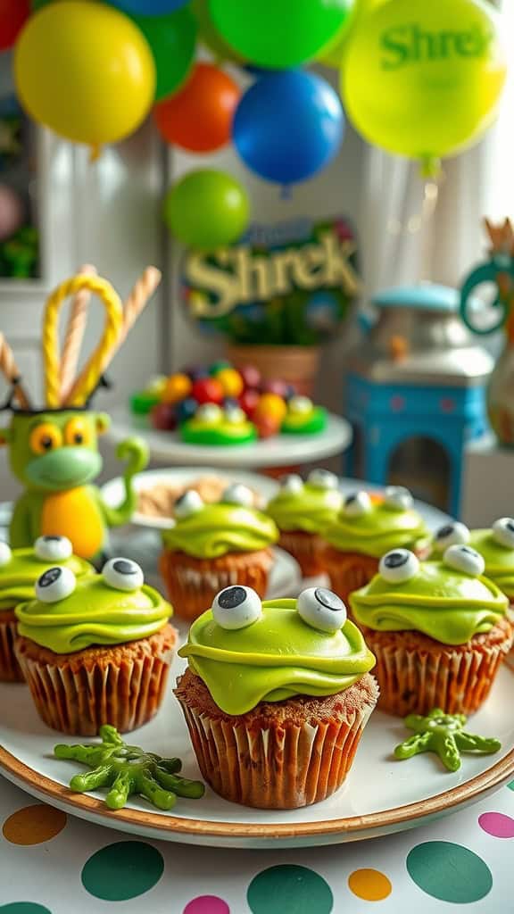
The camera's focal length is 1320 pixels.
The maximum extent of the white cake stand is roughly 186 millimeters.
Of the white ceramic plate at (182, 479) and the white cake stand, the one sitting further away is the white cake stand.
Lengthwise, the green frosting swirl at (273, 658) comes in at around 70 millimeters.
End to end, the green candy starfish shape at (129, 771) spans about 57 millimeters.
